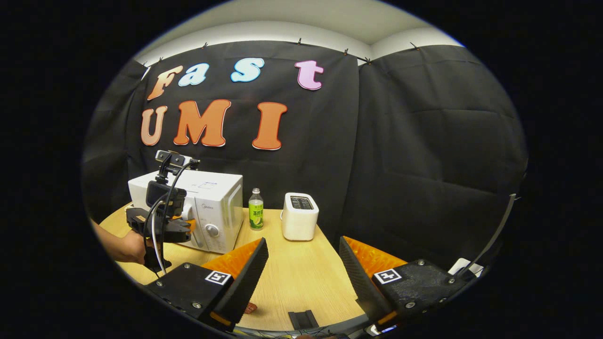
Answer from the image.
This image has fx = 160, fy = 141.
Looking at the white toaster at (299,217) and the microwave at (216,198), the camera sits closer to the microwave.
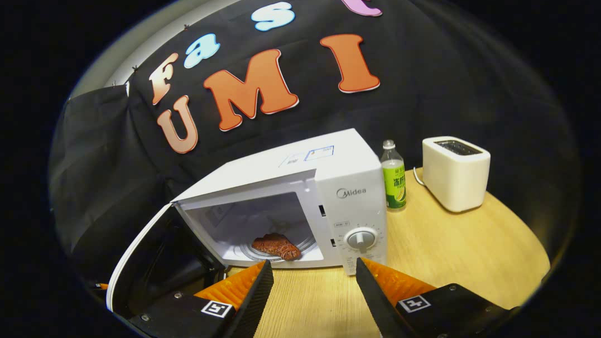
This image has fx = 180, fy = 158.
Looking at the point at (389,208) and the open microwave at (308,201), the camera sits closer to the open microwave at (308,201).
